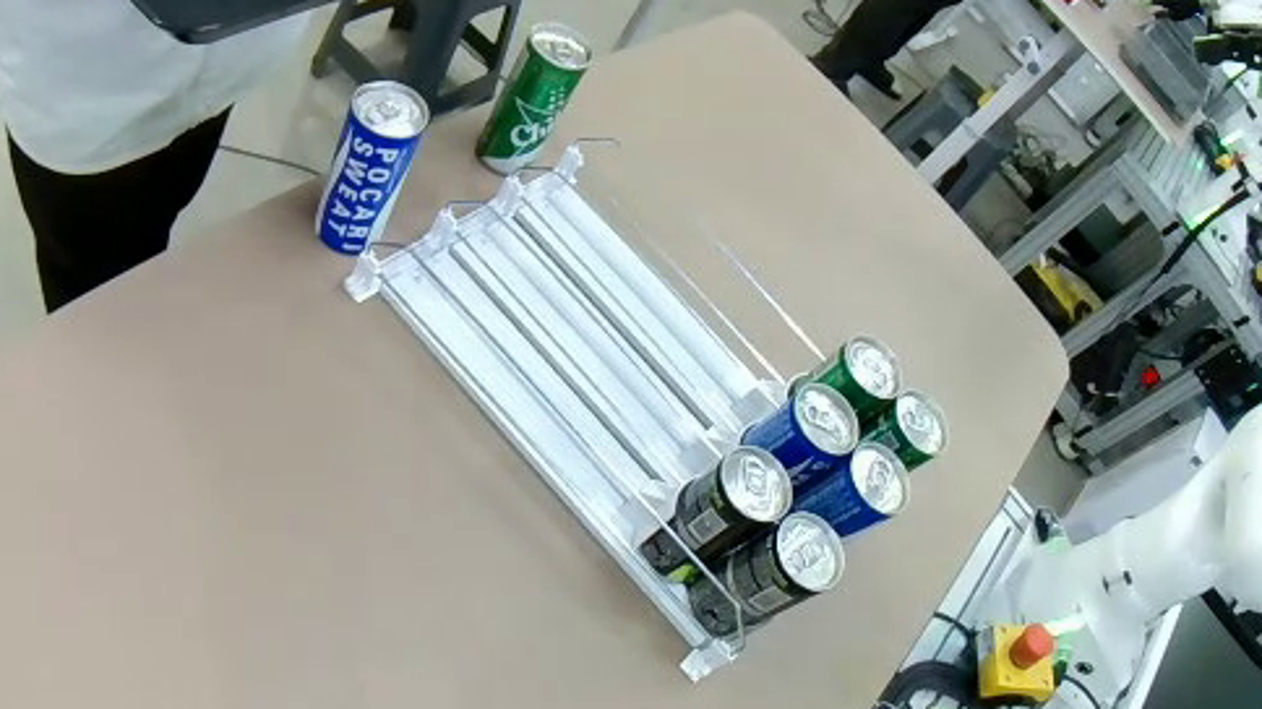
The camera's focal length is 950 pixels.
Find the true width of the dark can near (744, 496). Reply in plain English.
Width-wise, the dark can near (744, 496) comes in at 1.9 inches.
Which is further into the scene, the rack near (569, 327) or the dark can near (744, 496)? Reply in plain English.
Checking the rack near (569, 327) against the dark can near (744, 496), the farther from the camera turns out to be the rack.
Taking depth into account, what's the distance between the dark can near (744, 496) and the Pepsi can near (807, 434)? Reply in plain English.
From the dark can near (744, 496) to the Pepsi can near (807, 434) it is 2.5 inches.
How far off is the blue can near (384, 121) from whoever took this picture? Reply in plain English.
In camera coordinates, the blue can near (384, 121) has a depth of 22.5 inches.
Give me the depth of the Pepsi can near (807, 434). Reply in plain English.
The camera depth at the Pepsi can near (807, 434) is 23.4 inches.
